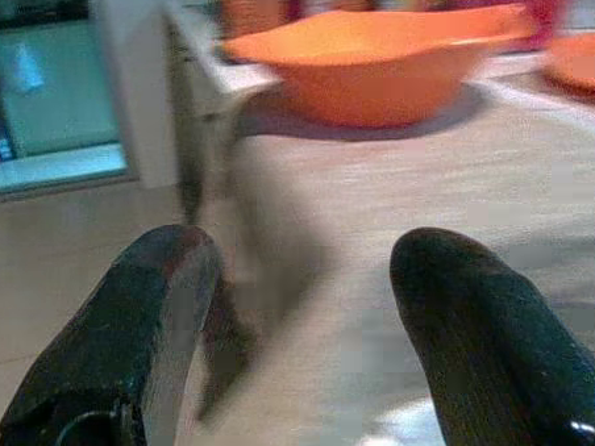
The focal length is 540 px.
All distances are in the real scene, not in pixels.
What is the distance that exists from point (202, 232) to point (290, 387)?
12.9 cm

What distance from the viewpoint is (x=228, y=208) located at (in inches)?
17.58

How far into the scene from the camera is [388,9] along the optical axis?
22.54 inches

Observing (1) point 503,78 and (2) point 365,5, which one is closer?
(1) point 503,78

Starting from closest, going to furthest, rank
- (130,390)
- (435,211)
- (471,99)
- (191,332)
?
(130,390), (191,332), (435,211), (471,99)

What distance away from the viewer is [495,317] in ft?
0.23

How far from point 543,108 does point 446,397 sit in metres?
0.33

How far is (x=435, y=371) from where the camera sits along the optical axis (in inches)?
3.53

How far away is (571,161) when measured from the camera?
0.923 ft

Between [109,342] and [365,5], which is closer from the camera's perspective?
[109,342]

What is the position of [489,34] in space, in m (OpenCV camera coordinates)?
(0.136, -0.135, 0.389)

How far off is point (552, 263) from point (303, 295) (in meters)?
0.10

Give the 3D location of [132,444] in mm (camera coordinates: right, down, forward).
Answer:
(-18, 24, 59)

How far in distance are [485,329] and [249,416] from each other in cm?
16.5

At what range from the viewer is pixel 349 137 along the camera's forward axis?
338 millimetres

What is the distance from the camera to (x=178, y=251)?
85mm

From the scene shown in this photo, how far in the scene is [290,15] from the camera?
1.929 ft

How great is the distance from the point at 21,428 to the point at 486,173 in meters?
0.25

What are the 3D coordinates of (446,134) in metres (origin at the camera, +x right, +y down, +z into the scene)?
(0.090, -0.054, 0.332)

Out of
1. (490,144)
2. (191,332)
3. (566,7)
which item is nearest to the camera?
(191,332)

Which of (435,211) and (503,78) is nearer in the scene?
(435,211)

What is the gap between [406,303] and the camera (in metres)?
0.10

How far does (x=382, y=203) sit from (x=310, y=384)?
8.9 cm
